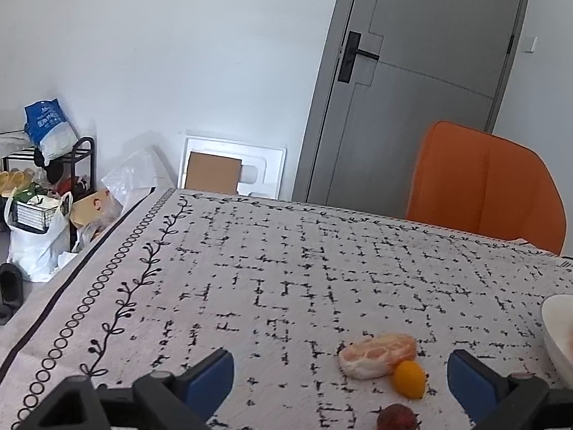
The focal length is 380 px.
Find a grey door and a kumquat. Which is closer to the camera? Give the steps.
Grey door: at (424, 48), depth ~ 151.2 cm
Kumquat: at (409, 379), depth ~ 25.6 cm
Comparison: 25.6 < 151.2
Closer: kumquat
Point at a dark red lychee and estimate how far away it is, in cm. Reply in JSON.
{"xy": [396, 423], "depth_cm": 21.7}
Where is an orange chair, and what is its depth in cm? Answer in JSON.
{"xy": [488, 185], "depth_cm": 87.7}
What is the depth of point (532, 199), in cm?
88.4
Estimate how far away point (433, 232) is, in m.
0.567
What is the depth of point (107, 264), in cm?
30.5
